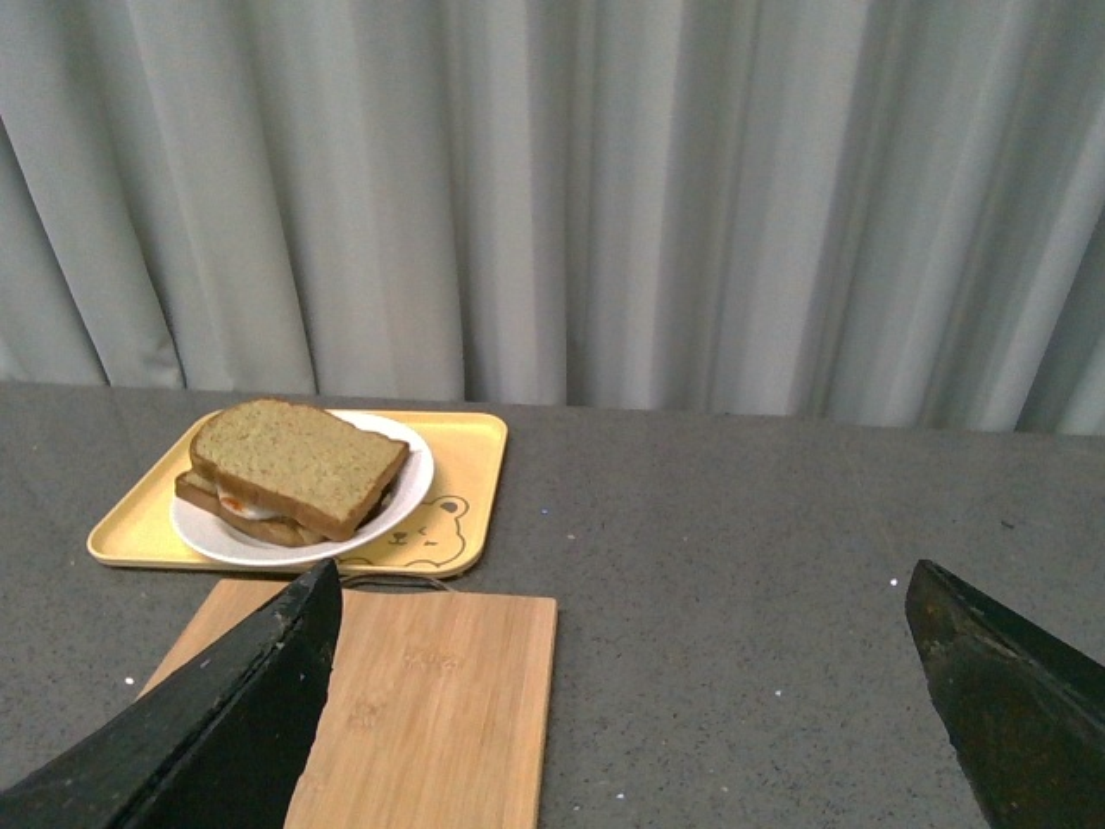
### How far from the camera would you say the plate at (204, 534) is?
about 50.7 cm

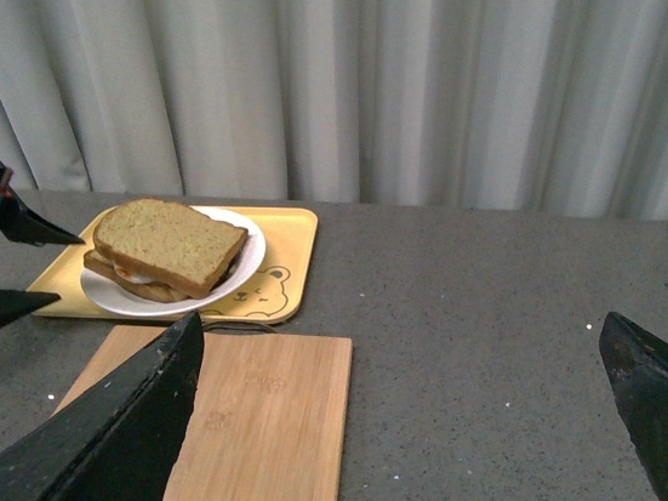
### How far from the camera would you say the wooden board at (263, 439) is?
about 37.1 cm

